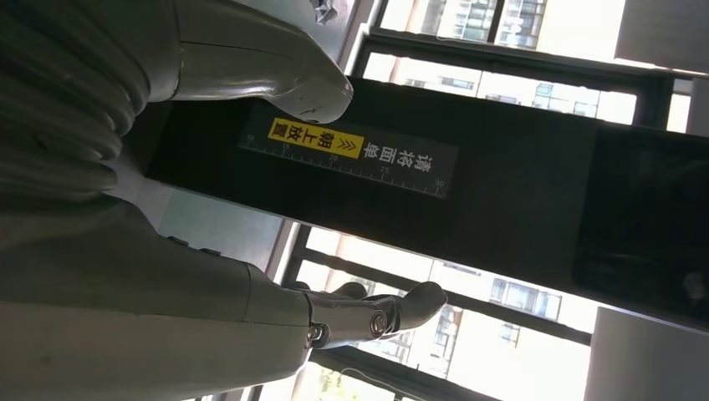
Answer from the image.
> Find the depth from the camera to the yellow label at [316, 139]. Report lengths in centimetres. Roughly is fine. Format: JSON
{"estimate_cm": 32}
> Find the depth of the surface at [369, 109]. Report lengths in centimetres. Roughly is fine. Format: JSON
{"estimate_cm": 32}
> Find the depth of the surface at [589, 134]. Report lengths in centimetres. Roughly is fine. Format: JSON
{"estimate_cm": 27}
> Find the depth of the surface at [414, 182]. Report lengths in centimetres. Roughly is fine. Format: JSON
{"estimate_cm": 30}
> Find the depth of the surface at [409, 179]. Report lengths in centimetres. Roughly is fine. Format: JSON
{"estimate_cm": 30}
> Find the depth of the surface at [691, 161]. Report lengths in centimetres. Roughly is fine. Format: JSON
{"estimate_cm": 25}
